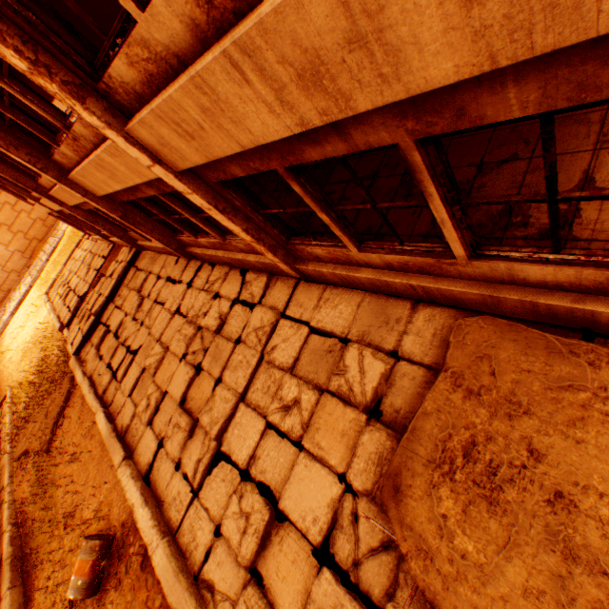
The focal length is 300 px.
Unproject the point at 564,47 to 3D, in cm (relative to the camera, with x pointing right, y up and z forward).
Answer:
(99, 98, 116)

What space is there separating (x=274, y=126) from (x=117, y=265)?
1452cm

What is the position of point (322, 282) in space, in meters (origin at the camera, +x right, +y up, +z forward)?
(0.33, 0.42, 5.73)

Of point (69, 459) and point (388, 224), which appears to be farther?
point (69, 459)

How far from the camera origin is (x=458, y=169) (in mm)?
4203

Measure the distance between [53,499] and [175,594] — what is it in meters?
8.19

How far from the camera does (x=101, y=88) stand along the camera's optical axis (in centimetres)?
311

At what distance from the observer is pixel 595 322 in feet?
9.43

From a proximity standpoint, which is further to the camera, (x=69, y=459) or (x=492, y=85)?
(x=69, y=459)

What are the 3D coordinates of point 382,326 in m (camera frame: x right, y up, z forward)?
(1.10, -0.32, 4.30)

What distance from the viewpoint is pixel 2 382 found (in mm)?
20312

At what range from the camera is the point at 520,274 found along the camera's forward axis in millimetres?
2920

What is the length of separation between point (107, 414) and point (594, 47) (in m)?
10.4

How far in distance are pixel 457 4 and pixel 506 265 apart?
231 centimetres

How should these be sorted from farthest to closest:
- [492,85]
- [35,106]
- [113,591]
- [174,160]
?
[113,591] > [35,106] > [174,160] > [492,85]

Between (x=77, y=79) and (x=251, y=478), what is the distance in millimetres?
5371

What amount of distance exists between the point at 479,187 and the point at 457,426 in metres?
2.94

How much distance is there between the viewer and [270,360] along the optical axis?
540 centimetres

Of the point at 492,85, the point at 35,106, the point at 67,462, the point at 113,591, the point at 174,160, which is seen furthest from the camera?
the point at 67,462

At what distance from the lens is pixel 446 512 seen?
2615mm

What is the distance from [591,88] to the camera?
1.36 meters

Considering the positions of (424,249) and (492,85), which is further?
(424,249)

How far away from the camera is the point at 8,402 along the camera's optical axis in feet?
57.7
